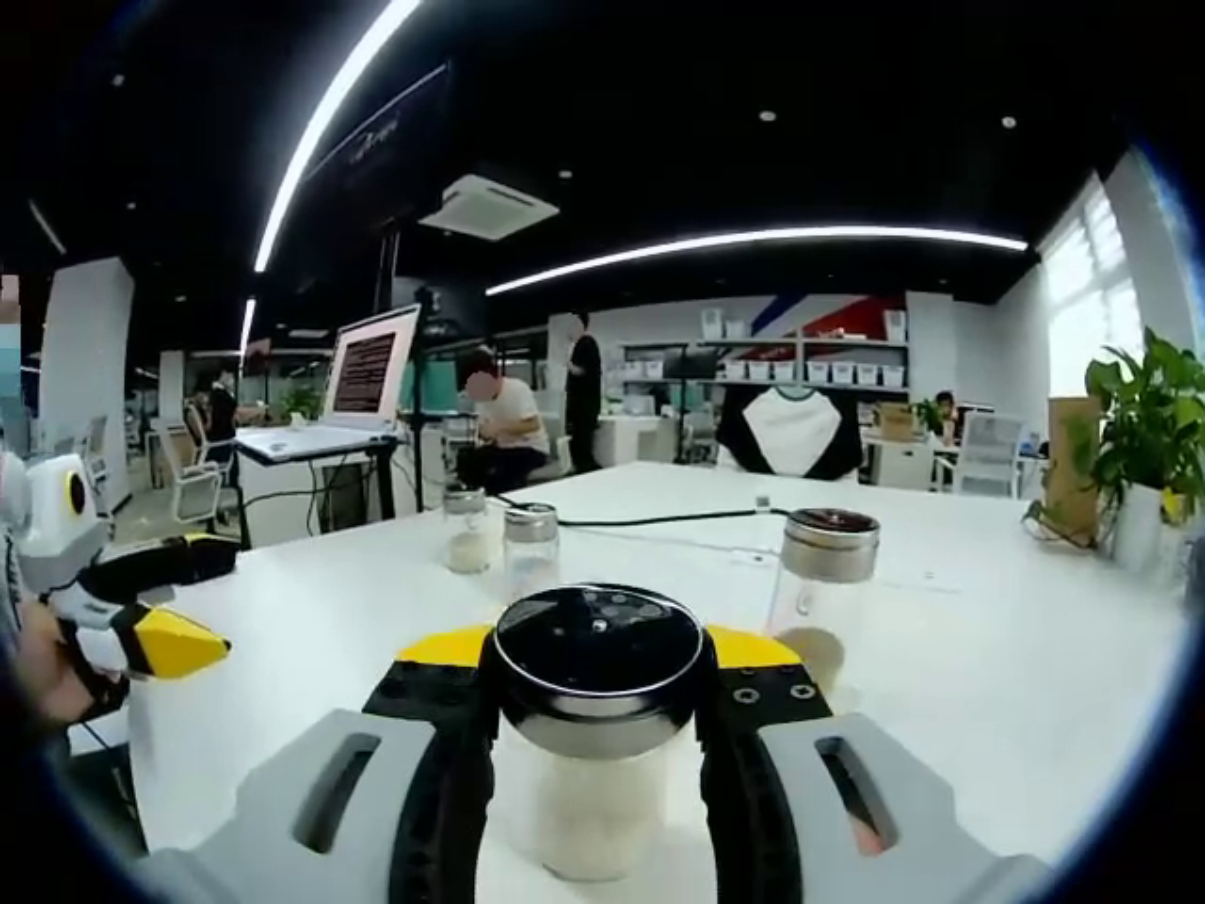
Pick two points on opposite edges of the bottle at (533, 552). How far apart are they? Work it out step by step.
Physical span ≈ 4.3 cm
Edge pixels: (505, 552), (558, 552)
Span in pixels = 558 - 505 = 53 px
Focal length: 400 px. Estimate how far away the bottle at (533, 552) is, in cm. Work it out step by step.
Depth = focal length · physical span / span in pixels = 400 · 4.3 / 53 = 32.5 cm
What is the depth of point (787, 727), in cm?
5.2
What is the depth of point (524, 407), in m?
2.26
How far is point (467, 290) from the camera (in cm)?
195.6
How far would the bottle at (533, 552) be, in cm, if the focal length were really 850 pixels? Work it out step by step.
Depth = focal length · physical span / span in pixels = 850 · 4.3 / 53 = 69.0 cm
